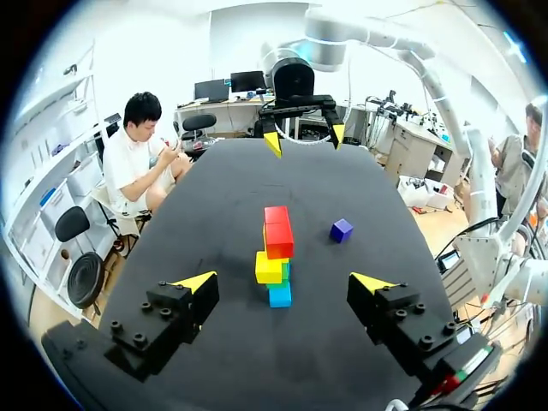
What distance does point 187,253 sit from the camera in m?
0.31

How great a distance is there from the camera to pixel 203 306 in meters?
0.08

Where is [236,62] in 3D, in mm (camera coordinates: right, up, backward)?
(-790, 2537, -2286)

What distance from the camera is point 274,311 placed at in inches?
9.47

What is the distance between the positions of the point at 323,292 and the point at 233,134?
3.18 metres

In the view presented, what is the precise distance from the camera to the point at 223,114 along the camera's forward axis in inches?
105.86

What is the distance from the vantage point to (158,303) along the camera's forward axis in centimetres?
5.8

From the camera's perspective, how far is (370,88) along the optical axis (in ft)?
7.22

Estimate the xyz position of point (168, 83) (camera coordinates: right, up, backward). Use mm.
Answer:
(-1671, 1844, -1754)

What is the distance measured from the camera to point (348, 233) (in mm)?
334

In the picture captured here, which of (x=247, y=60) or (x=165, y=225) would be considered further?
(x=247, y=60)

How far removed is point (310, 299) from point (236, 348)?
136mm

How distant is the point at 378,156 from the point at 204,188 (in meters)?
2.84

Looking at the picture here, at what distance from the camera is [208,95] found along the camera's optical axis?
2.48 metres

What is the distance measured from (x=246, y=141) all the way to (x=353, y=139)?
2.33 m

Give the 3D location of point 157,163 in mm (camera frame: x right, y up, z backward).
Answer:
(-700, 260, -816)

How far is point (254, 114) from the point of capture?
2.69m

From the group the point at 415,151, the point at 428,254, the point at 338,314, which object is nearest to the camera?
the point at 338,314

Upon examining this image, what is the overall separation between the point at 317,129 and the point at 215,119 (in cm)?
172.3

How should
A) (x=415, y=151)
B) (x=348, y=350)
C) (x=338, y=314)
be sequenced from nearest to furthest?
(x=348, y=350) → (x=338, y=314) → (x=415, y=151)

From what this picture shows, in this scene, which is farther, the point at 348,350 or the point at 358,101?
the point at 358,101

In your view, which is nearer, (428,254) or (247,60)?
(428,254)

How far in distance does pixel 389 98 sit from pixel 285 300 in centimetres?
258.7
